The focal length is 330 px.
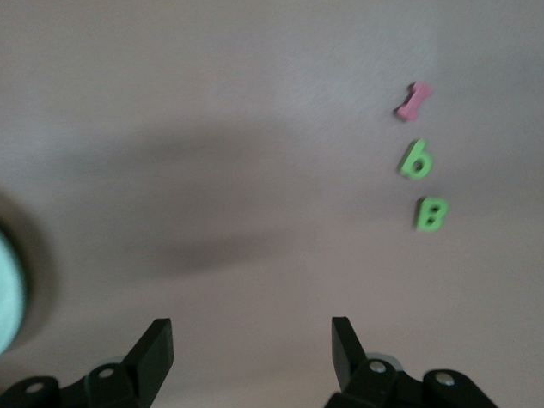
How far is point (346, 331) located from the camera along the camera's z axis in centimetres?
13.4

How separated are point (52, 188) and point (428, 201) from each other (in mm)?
350

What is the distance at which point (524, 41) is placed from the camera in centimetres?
28.5

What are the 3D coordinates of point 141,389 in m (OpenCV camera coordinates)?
(-0.046, 0.066, 0.116)

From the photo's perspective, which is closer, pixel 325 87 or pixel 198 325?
pixel 325 87

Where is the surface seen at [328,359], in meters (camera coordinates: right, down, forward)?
(0.062, 0.169, 0.358)

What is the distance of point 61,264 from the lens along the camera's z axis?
12.76 inches

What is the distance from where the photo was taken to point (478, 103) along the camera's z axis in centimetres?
29.7

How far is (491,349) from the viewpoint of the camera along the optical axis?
360 millimetres

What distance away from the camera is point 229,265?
1.079 ft

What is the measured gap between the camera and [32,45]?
27.7 centimetres

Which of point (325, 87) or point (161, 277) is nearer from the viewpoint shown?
point (325, 87)

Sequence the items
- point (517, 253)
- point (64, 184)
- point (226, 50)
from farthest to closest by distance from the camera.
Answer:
point (517, 253) → point (64, 184) → point (226, 50)

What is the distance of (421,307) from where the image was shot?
346mm

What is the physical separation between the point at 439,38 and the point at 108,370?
12.97 inches

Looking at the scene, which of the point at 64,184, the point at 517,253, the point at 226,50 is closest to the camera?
the point at 226,50

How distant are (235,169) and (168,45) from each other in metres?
0.118

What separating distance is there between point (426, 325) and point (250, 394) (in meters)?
0.207

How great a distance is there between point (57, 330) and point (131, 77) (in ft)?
0.874

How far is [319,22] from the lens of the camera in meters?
0.278

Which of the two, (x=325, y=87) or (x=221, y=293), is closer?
(x=325, y=87)

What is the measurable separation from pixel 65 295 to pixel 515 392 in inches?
19.80

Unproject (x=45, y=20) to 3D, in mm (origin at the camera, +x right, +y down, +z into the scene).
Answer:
(-185, -151, 272)
